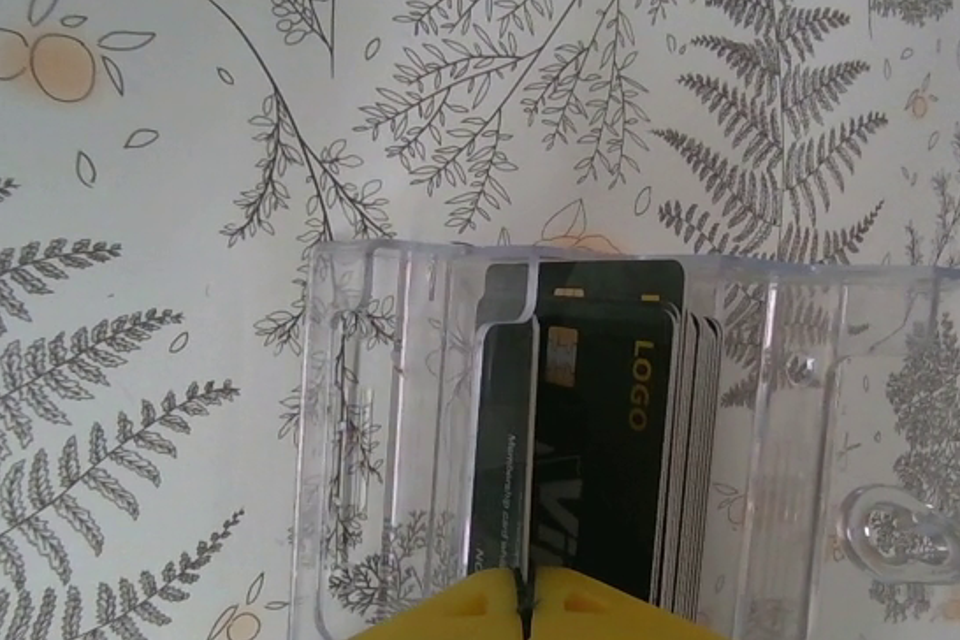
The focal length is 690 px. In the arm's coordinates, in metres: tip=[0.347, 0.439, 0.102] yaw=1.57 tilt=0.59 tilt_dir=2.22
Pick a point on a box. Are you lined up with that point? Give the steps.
Box: at (370, 450)
Going straight down, the gripper lands at: (357, 465)
Error right in the image ≈ 0.003 m
Error up in the image ≈ 0.003 m
Image right, in the arm's axes = (cos(yaw), sin(yaw)) = (cos(1.57), sin(1.57)) = (0.001, 1.000)
Image up, in the arm's axes = (-sin(yaw), cos(yaw)) = (-1.000, 0.001)
Move = error right × image right + error up × image up = 0.003 × (0.001, 1.000) + 0.003 × (-1.000, 0.001) = (-0.003, 0.003) m
New position = tip + move = (0.347, 0.439) + (-0.003, 0.003) = (0.344, 0.442) m
Length of the move = √((-0.003)² + 0.003²) = 0.004 m
Lined up (within 0.02 m)? 0.004 < 0.02, so yes
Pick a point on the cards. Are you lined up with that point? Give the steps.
Cards: at (607, 433)
Going straight down, the gripper lands at: (357, 465)
Error right in the image ≈ 0.026 m
Error up in the image ≈ 0.017 m
Image right, in the arm's axes = (cos(yaw), sin(yaw)) = (cos(1.57), sin(1.57)) = (0.001, 1.000)
Image up, in the arm's axes = (-sin(yaw), cos(yaw)) = (-1.000, 0.001)
Move = error right × image right + error up × image up = 0.026 × (0.001, 1.000) + 0.017 × (-1.000, 0.001) = (-0.017, 0.026) m
New position = tip + move = (0.347, 0.439) + (-0.017, 0.026) = (0.330, 0.465) m
Length of the move = √((-0.017)² + 0.026²) = 0.031 m
Lined up (within 0.02 m)? 0.031 ≥ 0.02, so no
